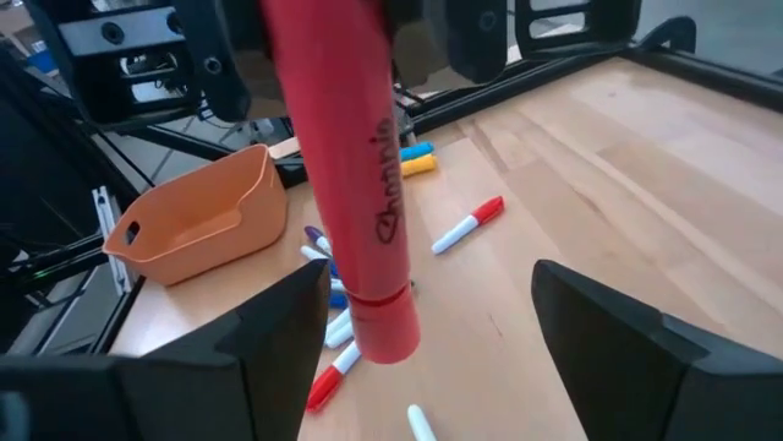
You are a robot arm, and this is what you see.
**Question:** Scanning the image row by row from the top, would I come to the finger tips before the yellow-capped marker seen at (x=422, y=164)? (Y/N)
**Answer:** N.

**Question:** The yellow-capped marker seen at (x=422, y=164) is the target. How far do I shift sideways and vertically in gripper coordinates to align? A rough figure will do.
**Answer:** 3 cm right; 5 cm down.

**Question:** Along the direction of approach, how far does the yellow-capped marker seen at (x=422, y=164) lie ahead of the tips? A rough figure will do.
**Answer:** Approx. 39 cm.

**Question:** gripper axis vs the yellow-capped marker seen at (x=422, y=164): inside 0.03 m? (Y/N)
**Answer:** N

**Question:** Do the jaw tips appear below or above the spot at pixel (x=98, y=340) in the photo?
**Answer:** Above.

